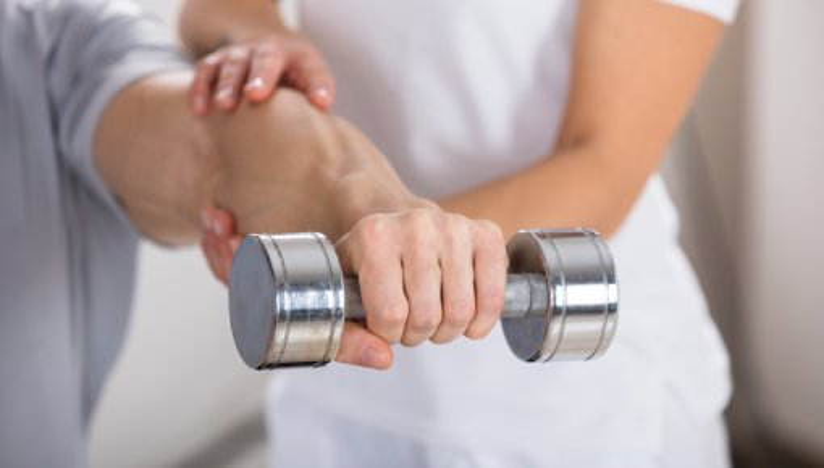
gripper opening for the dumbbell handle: 24 mm
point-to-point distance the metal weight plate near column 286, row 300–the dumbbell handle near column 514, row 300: 143 mm
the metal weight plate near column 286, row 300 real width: 70 mm
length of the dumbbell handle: 115 mm
